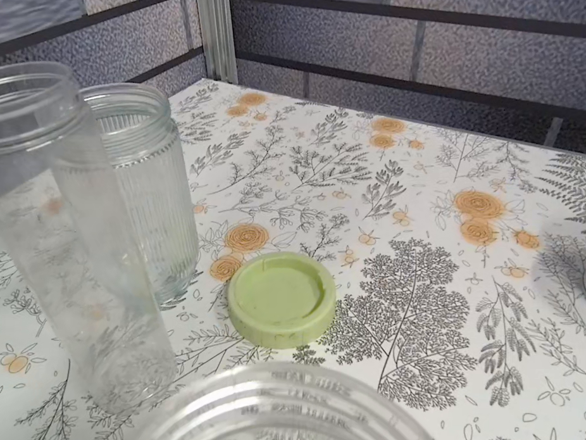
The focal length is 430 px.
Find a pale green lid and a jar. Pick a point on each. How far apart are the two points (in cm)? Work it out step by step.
Pale green lid: at (281, 290), depth ≈ 32.1 cm
Jar: at (129, 108), depth ≈ 28.2 cm
Offset across the image ≈ 15.4 cm
Depth offset = 32.1 - 28.2 = 3.9 cm
Straight-line distance = sqrt(offset across the image^2 + depth offset^2) = sqrt(15.4^2 + 3.9^2) = 15.9 cm
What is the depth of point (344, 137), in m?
0.512
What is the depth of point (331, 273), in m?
0.345
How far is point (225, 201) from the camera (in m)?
0.424
